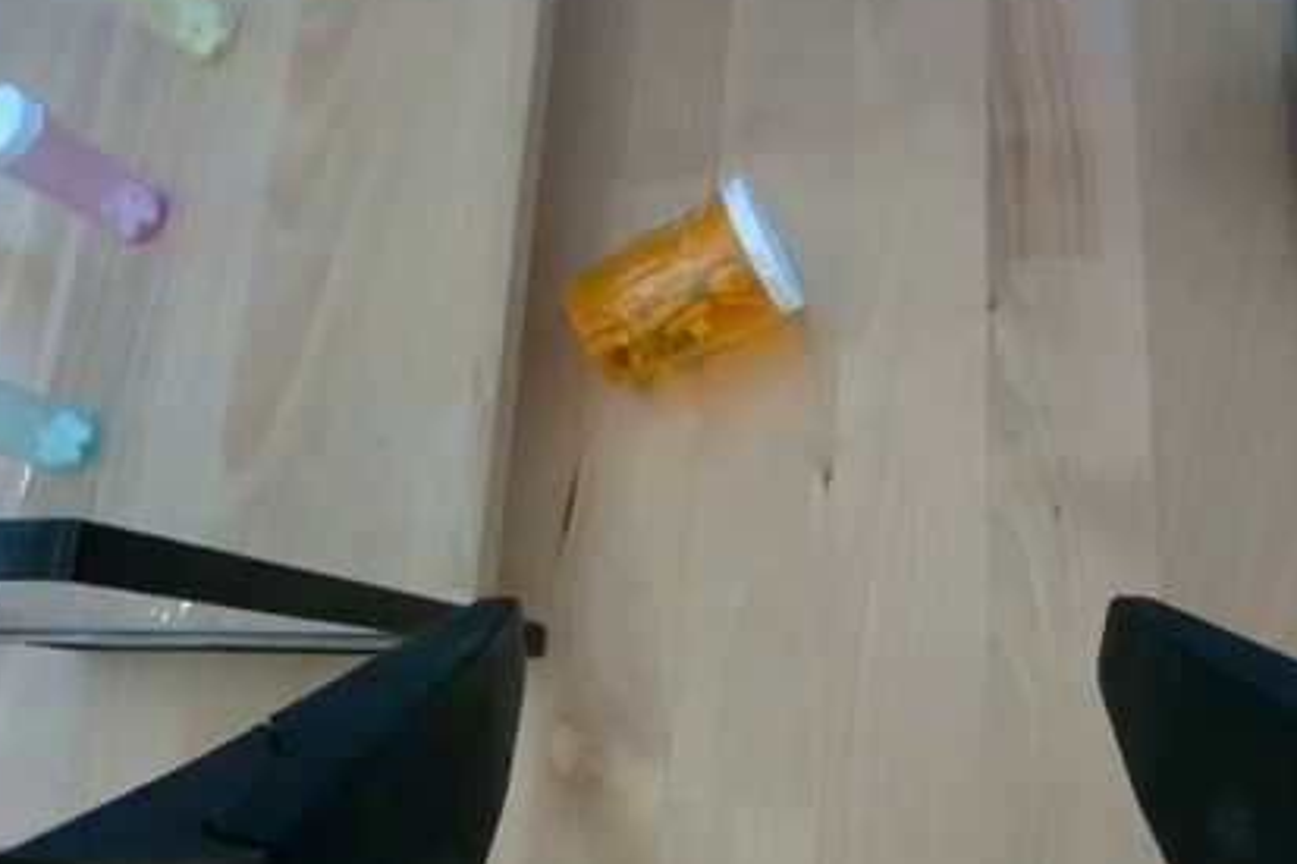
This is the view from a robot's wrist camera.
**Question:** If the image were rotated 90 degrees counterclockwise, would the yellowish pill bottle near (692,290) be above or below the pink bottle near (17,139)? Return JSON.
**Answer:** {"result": "above"}

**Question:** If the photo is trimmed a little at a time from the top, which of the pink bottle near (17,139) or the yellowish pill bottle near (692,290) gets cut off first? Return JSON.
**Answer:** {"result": "the pink bottle"}

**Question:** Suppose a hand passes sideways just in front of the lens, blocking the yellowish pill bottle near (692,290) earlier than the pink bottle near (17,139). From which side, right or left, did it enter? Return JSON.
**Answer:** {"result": "right"}

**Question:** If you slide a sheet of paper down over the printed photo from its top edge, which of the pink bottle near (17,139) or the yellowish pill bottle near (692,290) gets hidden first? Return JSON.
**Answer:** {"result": "the pink bottle"}

